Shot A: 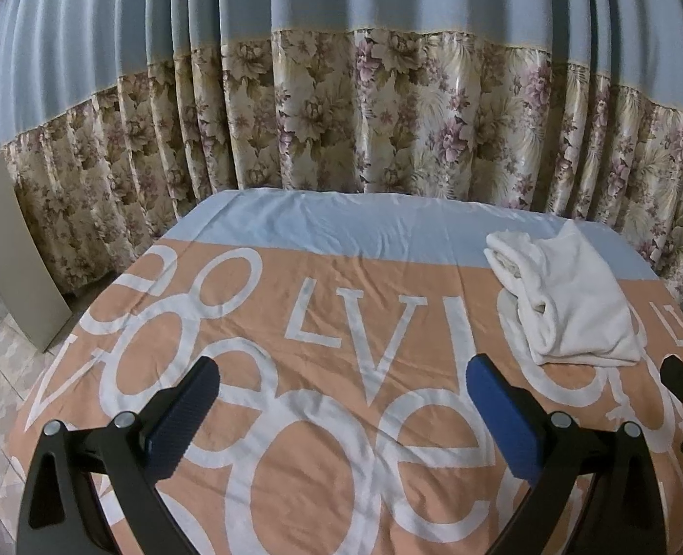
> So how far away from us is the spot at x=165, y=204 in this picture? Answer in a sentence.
The spot at x=165, y=204 appears at a camera distance of 37.5 inches.
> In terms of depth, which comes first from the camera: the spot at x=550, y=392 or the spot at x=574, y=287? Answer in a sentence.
Looking at the spot at x=550, y=392 and the spot at x=574, y=287, what sits nearer the lens is the spot at x=550, y=392.
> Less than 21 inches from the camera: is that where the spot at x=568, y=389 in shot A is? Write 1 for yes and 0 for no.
1
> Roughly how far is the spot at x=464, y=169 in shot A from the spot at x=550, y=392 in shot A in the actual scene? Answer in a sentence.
Measured point to point, the spot at x=464, y=169 in shot A and the spot at x=550, y=392 in shot A are 24.2 inches apart.
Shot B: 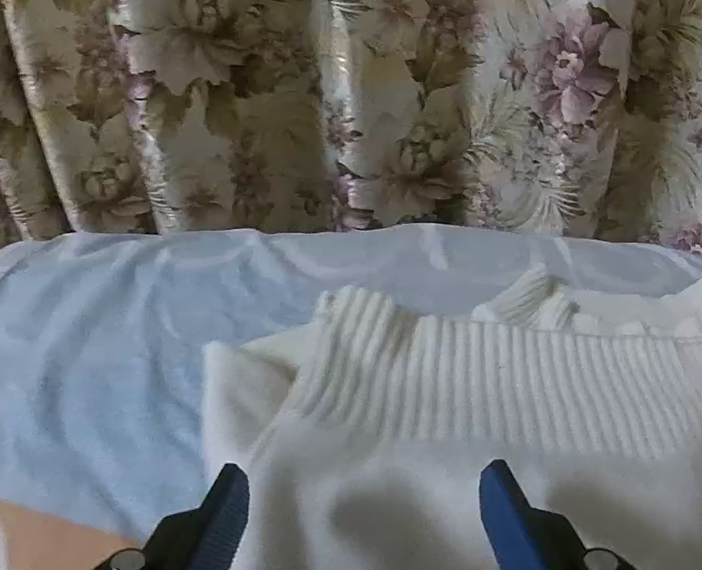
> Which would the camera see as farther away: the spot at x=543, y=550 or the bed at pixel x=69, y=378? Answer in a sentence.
Between the spot at x=543, y=550 and the bed at pixel x=69, y=378, the object deeper in the scene is the bed at pixel x=69, y=378.
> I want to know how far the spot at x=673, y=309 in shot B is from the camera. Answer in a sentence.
Along the camera's viewing axis, the spot at x=673, y=309 in shot B is 10.2 inches out.
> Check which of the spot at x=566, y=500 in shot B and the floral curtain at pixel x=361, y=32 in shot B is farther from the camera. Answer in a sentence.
Looking at the spot at x=566, y=500 in shot B and the floral curtain at pixel x=361, y=32 in shot B, the one further back is the floral curtain at pixel x=361, y=32 in shot B.
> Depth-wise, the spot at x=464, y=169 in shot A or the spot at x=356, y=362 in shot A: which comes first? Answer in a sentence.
Checking the spot at x=464, y=169 in shot A against the spot at x=356, y=362 in shot A, the one with less depth is the spot at x=356, y=362 in shot A.
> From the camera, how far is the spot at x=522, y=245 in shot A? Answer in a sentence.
Along the camera's viewing axis, the spot at x=522, y=245 in shot A is 15.0 inches out.
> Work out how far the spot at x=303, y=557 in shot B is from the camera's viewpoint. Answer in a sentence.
The spot at x=303, y=557 in shot B has a depth from the camera of 5.1 inches.
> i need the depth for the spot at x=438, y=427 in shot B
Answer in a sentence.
The camera is separated from the spot at x=438, y=427 in shot B by 7.4 inches.
